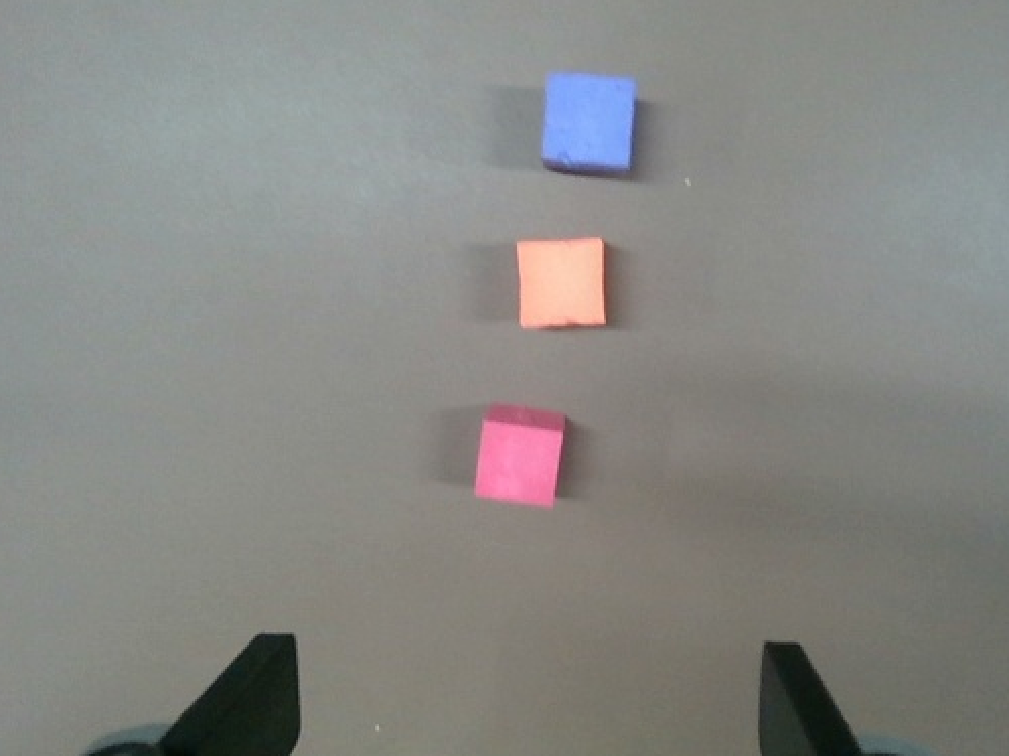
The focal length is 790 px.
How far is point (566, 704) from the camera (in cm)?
68.4
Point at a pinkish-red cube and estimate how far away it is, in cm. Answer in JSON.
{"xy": [523, 457], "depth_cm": 58.7}
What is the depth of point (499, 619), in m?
0.669
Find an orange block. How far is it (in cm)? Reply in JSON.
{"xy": [564, 282], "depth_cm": 56.0}
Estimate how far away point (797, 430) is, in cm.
64.2
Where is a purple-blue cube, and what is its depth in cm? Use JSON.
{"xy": [592, 120], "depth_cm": 54.2}
